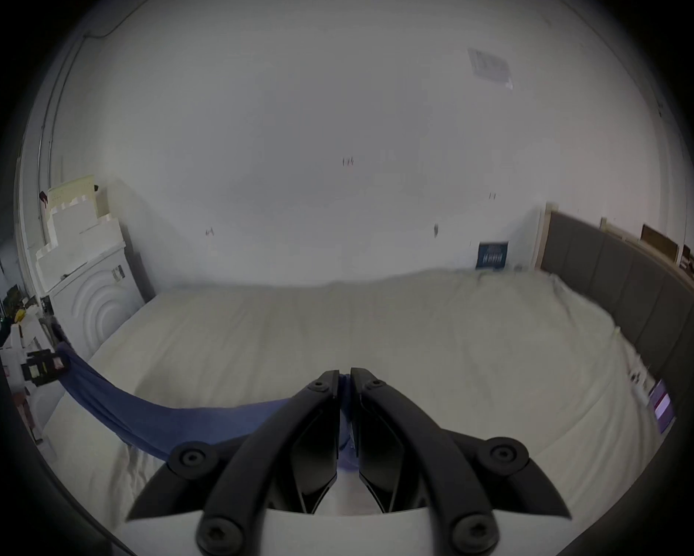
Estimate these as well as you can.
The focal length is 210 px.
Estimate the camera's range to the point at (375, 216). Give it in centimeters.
Depth: 78.4 centimeters.
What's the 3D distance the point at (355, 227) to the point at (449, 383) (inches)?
Around 24.7 inches.
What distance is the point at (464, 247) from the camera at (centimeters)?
It's roughly 82.5 centimeters from the lens.
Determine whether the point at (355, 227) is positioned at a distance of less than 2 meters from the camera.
yes
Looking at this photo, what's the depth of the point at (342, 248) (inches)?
33.1 inches from the camera.
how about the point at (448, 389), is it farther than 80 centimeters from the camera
no
